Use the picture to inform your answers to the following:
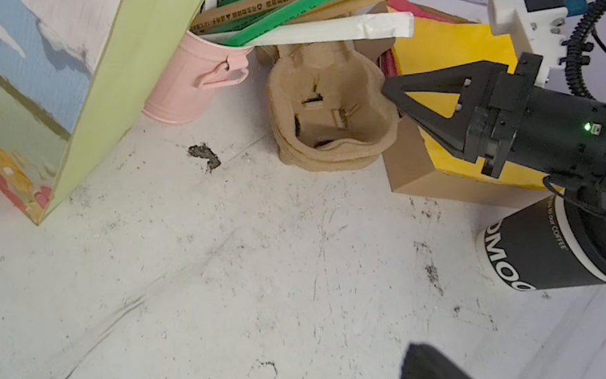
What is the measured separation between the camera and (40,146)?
222 mm

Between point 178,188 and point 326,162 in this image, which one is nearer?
point 178,188

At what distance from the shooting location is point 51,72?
172 millimetres

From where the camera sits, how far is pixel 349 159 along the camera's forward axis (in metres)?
0.434

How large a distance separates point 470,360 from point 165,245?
30.8 cm

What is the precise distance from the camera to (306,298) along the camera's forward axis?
427 mm

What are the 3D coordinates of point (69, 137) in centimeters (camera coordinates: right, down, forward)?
(-11.1, -2.2, 20.3)

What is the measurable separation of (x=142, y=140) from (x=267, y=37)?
144 mm

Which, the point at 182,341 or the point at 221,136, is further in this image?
the point at 221,136

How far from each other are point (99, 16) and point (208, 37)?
0.205m

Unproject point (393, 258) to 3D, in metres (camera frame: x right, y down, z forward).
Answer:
(0.080, 0.058, 0.503)

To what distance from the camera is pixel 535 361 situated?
56.1 cm

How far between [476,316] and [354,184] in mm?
163

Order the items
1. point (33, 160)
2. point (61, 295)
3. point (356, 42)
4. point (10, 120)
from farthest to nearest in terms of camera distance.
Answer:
point (356, 42) > point (61, 295) > point (33, 160) > point (10, 120)

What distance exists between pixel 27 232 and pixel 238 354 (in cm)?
18.1

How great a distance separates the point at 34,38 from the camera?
0.525 ft

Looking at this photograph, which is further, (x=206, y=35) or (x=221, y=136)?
(x=221, y=136)

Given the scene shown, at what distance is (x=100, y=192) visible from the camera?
1.135ft

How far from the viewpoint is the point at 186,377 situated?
34.6cm

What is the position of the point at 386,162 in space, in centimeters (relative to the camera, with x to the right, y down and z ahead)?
(8.3, -3.1, 54.2)

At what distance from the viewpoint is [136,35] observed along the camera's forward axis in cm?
17.3

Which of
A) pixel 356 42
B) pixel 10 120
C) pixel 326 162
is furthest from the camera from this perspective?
pixel 356 42

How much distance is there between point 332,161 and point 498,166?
0.402 ft
